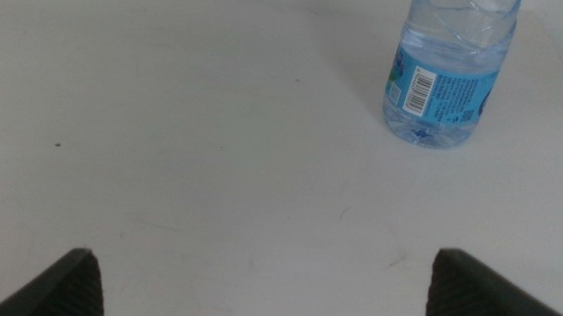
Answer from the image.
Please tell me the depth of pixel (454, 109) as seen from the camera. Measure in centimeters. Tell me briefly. Looking through the camera, pixel (454, 109) is about 36 cm away.
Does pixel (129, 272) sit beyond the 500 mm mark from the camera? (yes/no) No
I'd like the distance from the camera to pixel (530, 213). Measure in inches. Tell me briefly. The camera is separated from pixel (530, 213) by 14 in.
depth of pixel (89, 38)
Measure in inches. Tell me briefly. Looking through the camera, pixel (89, 38) is about 17 in away.
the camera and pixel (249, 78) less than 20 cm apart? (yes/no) No
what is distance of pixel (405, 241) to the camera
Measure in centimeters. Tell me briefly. In this image, the depth of pixel (405, 241) is roughly 32 cm.
